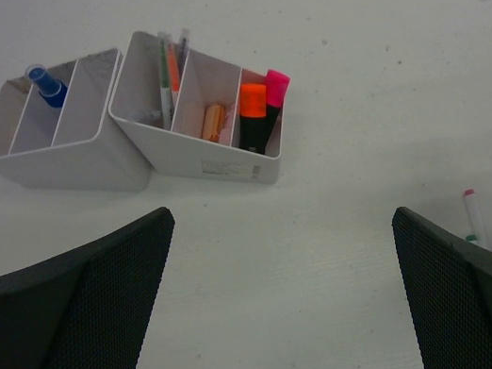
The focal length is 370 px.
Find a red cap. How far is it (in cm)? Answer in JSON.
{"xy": [277, 81], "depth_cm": 38.0}
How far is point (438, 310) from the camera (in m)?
0.11
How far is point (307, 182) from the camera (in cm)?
43.4
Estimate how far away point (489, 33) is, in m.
0.54
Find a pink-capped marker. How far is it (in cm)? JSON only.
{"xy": [469, 196], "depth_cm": 43.6}
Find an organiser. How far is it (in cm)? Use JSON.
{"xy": [176, 150], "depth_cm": 35.5}
